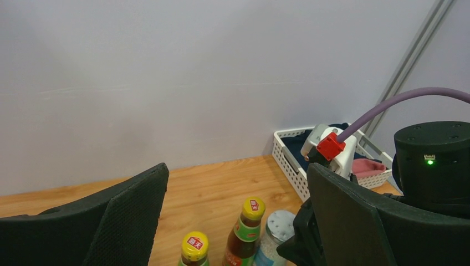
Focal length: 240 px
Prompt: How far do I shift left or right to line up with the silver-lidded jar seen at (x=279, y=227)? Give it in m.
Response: right by 0.062 m

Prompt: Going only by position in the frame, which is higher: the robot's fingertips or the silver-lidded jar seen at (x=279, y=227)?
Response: the robot's fingertips

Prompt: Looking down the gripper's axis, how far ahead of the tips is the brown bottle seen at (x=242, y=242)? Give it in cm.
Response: 2.8 cm

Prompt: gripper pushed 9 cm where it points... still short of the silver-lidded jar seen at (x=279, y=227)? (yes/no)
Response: no

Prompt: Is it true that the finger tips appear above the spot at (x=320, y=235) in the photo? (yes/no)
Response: yes

